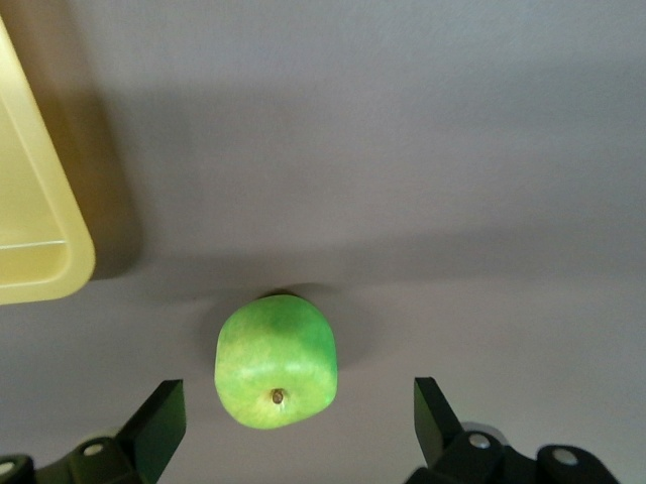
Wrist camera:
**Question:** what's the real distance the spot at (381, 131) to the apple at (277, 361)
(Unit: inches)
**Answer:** 5.6 in

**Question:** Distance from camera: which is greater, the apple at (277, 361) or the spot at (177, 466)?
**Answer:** the spot at (177, 466)

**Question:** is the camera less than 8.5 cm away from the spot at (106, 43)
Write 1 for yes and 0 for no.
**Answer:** 0

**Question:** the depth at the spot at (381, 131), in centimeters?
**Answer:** 22.6 cm

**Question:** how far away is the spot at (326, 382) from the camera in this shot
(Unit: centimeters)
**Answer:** 22.8 cm

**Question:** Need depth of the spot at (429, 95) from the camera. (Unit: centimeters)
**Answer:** 21.8 cm

